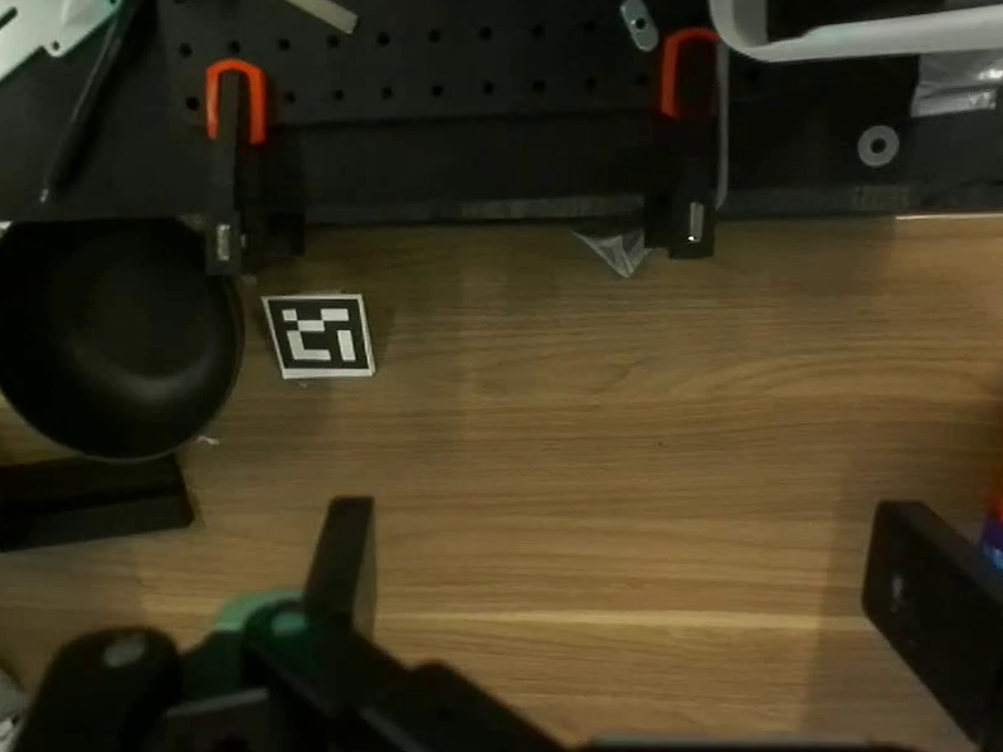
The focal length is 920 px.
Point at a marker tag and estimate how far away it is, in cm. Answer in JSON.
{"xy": [321, 335], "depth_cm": 62.1}
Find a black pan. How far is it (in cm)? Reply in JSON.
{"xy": [106, 347], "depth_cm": 65.1}
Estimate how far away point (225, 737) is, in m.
0.112
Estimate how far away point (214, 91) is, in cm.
47.3
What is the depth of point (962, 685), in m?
0.133
